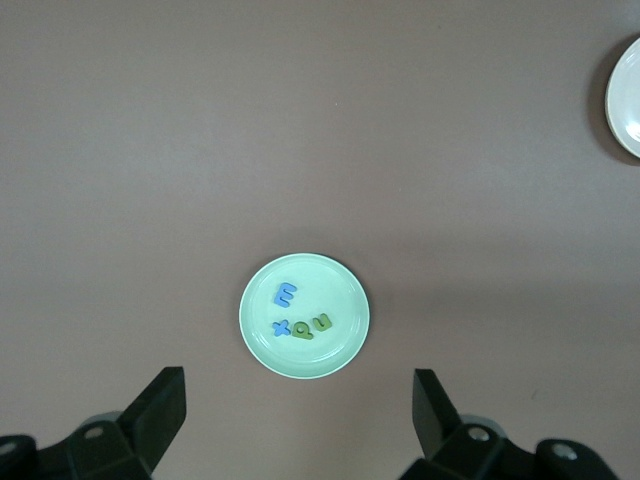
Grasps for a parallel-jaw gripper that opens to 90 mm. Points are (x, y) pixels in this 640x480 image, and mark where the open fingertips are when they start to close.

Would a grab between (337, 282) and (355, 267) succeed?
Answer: Yes

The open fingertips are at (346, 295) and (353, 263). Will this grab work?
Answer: No

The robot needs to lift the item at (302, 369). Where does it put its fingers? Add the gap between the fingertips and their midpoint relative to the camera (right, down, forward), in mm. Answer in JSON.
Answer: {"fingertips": [[336, 289], [363, 269]], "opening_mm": 52, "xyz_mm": [42, 55, 605]}

